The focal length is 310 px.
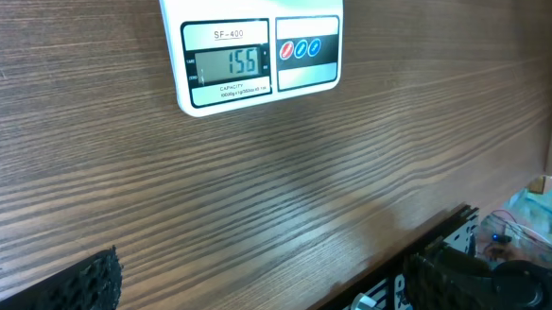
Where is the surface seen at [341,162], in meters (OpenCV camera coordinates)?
(0.070, 0.008, 0.328)

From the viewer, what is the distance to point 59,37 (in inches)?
6.77

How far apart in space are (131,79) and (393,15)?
278mm

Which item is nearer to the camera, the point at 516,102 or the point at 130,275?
the point at 130,275

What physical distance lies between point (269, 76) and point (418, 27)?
22.9cm

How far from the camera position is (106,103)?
19.2 cm

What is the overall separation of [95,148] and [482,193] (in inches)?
24.45

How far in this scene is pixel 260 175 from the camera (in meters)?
0.270

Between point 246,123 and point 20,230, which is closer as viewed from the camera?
point 20,230

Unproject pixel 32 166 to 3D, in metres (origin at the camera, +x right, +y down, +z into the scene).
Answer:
(-0.143, 0.007, 0.175)

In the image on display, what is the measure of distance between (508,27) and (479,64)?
10.1 cm

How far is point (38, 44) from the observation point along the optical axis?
16.7 centimetres

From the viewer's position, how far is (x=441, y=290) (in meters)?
0.082

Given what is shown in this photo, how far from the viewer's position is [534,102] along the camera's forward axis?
0.627m

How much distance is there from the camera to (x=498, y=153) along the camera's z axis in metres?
0.570

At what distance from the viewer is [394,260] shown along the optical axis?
42.6 cm

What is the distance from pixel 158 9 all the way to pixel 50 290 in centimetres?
18.5

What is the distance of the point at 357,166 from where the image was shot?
344 mm

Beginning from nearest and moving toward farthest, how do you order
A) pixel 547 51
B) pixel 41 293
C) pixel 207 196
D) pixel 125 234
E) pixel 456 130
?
pixel 41 293 < pixel 125 234 < pixel 207 196 < pixel 456 130 < pixel 547 51

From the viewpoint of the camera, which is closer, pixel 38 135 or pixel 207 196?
pixel 38 135

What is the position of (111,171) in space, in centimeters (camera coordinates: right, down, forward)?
(-10.9, 1.1, 20.0)

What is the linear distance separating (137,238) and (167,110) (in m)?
0.095

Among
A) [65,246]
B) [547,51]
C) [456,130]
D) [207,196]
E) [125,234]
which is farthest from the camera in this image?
[547,51]
